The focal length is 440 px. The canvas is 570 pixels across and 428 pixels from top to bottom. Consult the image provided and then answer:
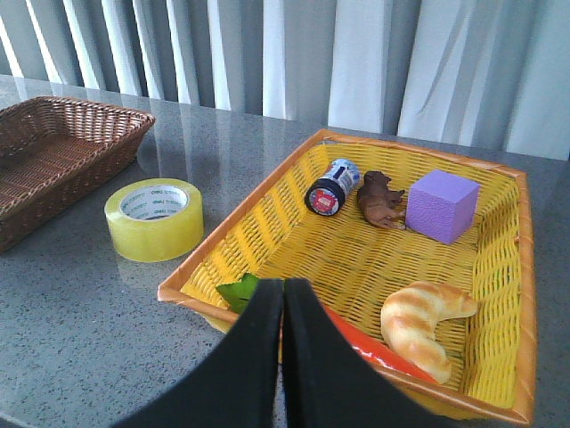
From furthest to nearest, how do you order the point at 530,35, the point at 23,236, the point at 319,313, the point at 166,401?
the point at 530,35, the point at 23,236, the point at 319,313, the point at 166,401

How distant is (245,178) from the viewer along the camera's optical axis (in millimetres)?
683

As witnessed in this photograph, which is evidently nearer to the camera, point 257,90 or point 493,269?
point 493,269

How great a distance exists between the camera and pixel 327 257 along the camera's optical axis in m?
0.515

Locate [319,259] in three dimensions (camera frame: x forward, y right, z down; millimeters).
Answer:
(510, 43, 65)

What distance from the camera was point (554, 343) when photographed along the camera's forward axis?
0.425 metres

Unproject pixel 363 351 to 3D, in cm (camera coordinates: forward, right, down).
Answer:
(36.2, 6.7, 12.2)

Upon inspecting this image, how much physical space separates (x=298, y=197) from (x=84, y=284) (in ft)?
0.896

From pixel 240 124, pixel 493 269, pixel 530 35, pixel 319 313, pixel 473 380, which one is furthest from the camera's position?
pixel 240 124

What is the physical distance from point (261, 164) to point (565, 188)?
0.468 m

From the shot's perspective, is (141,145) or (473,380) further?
(141,145)

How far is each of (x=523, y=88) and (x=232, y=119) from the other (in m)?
0.514

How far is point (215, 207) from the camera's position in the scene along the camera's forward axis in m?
0.615

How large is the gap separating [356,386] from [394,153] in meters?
0.589

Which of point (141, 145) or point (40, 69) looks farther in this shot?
point (40, 69)

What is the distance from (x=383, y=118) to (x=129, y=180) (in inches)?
18.78

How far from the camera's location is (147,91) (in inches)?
38.92

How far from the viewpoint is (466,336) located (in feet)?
1.356

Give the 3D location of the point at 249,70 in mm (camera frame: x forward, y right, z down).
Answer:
(886, -65, -267)

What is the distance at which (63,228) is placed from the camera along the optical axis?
0.561m

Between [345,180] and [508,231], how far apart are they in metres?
0.197

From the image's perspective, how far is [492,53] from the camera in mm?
707

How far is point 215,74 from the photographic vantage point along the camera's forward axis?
89.5cm
